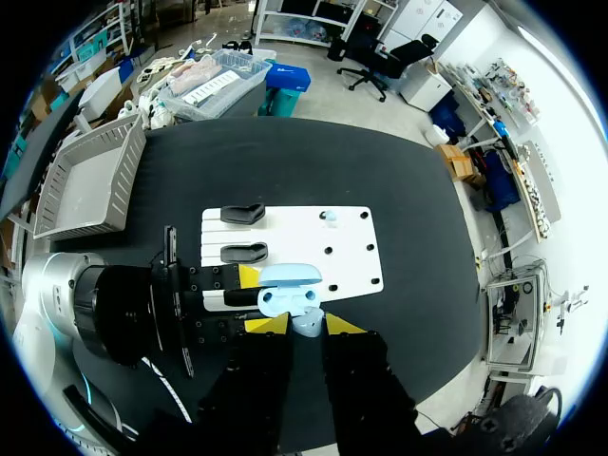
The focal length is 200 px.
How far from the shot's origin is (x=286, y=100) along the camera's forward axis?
1.067m

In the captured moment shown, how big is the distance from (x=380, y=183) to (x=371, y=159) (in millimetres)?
67

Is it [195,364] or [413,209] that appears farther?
[413,209]

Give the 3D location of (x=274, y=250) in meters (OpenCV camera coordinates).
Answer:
(-0.052, 0.018, 0.306)

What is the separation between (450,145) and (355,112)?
113.5cm

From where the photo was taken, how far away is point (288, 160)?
0.365m

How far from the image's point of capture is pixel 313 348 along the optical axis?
287 millimetres

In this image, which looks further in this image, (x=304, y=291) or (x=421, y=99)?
(x=421, y=99)

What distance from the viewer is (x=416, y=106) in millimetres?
1974

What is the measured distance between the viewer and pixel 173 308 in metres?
0.129

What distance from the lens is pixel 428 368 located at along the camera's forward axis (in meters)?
0.326

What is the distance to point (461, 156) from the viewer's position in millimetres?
1629

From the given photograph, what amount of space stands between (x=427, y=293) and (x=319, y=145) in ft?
1.288

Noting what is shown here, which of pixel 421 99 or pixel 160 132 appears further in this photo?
pixel 421 99

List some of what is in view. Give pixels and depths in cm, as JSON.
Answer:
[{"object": "blue earbud", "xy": [306, 319], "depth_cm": 11.5}]

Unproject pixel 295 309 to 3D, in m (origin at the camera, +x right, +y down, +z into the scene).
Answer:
(-0.009, 0.055, 0.148)

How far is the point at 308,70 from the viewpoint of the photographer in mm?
1691

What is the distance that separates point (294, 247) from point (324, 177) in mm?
154
